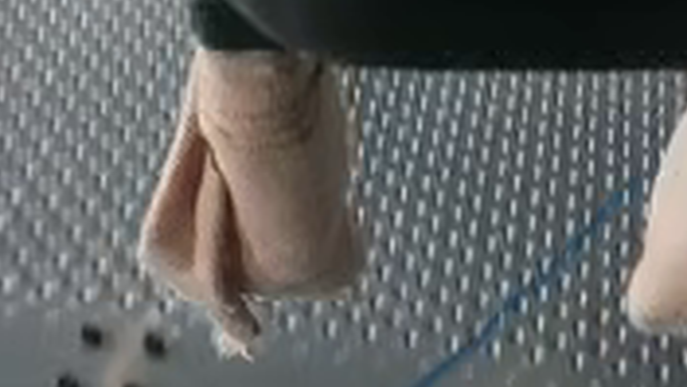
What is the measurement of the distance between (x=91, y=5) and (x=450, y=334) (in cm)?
34.5

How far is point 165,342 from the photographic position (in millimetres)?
568

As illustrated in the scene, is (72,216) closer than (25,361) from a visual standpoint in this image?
No

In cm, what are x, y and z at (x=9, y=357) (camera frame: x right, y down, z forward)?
(-15.3, 7.5, 56.2)

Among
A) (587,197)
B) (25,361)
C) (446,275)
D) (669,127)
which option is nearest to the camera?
(25,361)

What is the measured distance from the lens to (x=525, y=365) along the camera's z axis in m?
0.555

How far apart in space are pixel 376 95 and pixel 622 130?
0.146 meters

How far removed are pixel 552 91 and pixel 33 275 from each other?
315 millimetres

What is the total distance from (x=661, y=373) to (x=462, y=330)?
9.7cm

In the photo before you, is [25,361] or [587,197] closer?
[25,361]

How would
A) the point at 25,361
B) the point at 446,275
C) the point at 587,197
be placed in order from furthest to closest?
1. the point at 587,197
2. the point at 446,275
3. the point at 25,361

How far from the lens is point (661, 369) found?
1.813 feet

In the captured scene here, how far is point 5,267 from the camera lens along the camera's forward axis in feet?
1.984

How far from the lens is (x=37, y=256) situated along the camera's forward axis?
2.004 feet

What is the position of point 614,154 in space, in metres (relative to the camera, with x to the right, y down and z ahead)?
(0.154, -0.022, 0.665)

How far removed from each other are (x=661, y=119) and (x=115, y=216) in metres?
0.316

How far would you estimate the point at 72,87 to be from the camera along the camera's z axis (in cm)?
70.9

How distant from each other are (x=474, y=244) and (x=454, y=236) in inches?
0.44

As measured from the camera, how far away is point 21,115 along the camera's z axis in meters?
0.691

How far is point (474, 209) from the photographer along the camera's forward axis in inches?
24.88

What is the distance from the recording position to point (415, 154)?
2.185ft

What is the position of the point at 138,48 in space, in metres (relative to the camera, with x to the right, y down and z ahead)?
(-0.125, -0.088, 0.737)
